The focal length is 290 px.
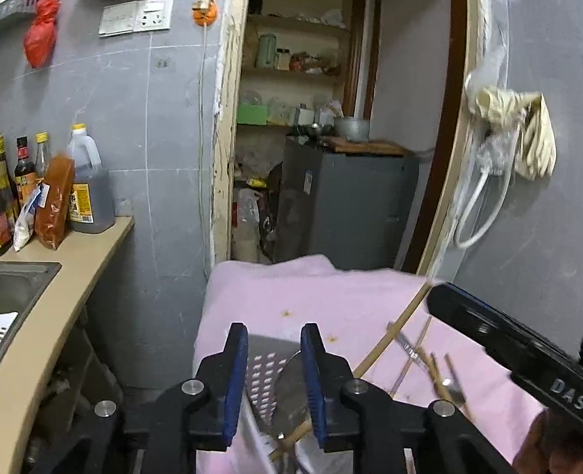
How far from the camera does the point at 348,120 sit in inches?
52.13

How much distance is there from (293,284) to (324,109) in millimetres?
1624

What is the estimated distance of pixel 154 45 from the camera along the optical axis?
0.49m

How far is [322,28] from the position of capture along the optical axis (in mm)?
1591

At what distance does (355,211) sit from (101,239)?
0.95 meters

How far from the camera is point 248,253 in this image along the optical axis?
5.745 feet

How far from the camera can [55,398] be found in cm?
47.1

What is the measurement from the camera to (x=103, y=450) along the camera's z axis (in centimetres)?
4.3

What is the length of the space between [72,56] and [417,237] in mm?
1198

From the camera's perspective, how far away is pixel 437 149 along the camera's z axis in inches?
34.34

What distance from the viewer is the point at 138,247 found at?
693mm

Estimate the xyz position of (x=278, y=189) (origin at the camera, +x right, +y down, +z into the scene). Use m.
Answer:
(-0.073, -0.273, 1.647)

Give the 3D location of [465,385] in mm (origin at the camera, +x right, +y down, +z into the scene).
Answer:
(255, 205, 320)

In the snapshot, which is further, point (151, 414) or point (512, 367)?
point (512, 367)

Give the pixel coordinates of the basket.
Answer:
[259,453]

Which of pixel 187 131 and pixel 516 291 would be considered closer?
pixel 187 131

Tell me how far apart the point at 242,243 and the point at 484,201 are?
4.206ft

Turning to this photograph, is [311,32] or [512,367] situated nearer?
[512,367]
